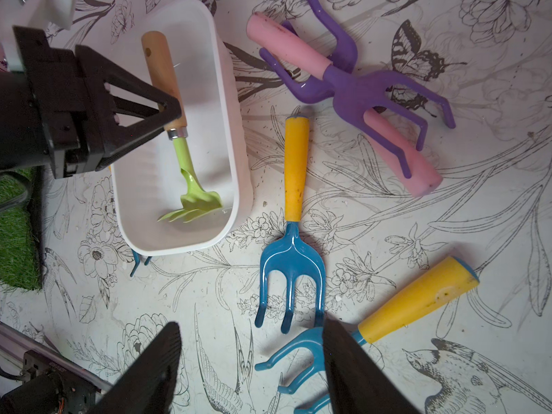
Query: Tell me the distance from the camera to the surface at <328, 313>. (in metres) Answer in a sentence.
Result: The camera sees the surface at <328, 313> at a depth of 0.254 m.
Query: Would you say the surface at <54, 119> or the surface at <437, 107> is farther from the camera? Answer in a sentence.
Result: Comparing the surface at <437, 107> and the surface at <54, 119>, the more distant object is the surface at <437, 107>.
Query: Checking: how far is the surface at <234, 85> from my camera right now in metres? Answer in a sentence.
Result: Looking through the camera, the surface at <234, 85> is about 0.263 m away.
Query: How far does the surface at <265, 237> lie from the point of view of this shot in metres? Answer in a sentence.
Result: The surface at <265, 237> has a depth from the camera of 0.273 m.
